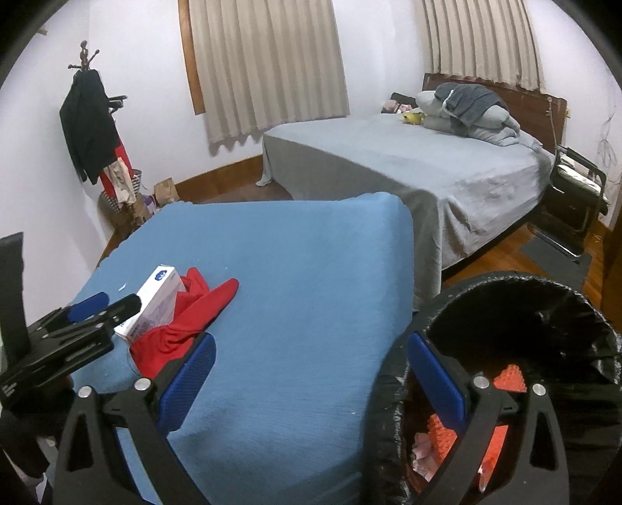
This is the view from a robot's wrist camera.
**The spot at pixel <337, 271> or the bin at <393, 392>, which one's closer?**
Out of the bin at <393, 392> and the spot at pixel <337, 271>, closest to the camera is the bin at <393, 392>.

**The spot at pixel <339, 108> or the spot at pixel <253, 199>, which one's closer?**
Out of the spot at pixel <253, 199> and the spot at pixel <339, 108>, closest to the camera is the spot at pixel <253, 199>.

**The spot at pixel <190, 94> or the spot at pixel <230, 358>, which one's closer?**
Out of the spot at pixel <230, 358> and the spot at pixel <190, 94>, closest to the camera is the spot at pixel <230, 358>.

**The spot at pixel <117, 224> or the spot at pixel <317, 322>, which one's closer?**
Out of the spot at pixel <317, 322> and the spot at pixel <117, 224>, closest to the camera is the spot at pixel <317, 322>.

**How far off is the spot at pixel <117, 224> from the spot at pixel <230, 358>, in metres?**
The distance of the spot at pixel <230, 358> from the spot at pixel <117, 224> is about 2.008 m.

